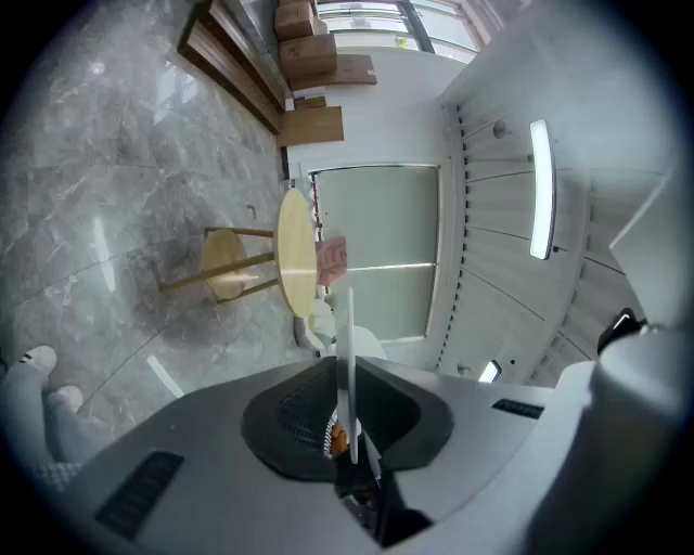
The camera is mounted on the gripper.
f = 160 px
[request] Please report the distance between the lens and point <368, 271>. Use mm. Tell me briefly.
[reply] Relative to the camera, point <368, 271> sits at a depth of 2897 mm.
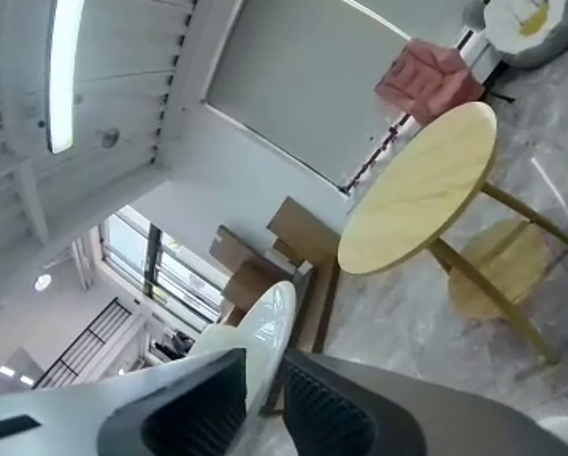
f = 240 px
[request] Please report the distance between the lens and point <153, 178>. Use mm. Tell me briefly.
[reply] Relative to the camera, point <153, 178> sits at a depth of 3051 mm.
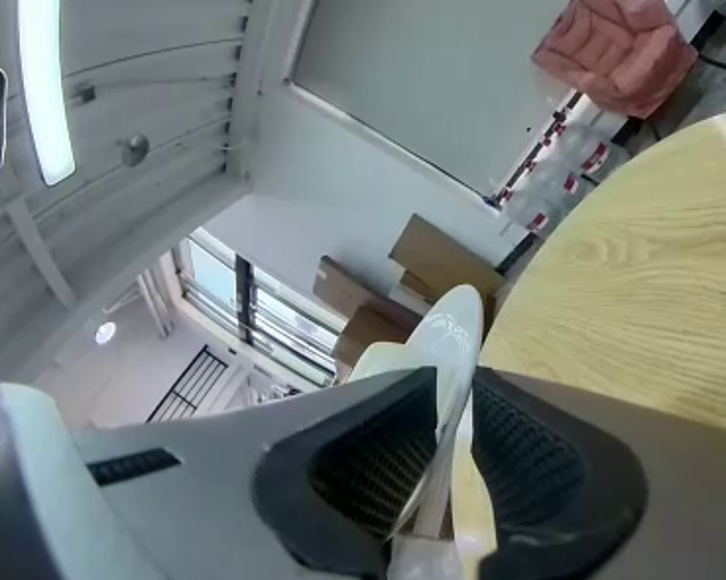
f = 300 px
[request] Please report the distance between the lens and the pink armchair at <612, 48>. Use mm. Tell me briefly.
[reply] Relative to the camera, the pink armchair at <612, 48> sits at a depth of 863 mm.
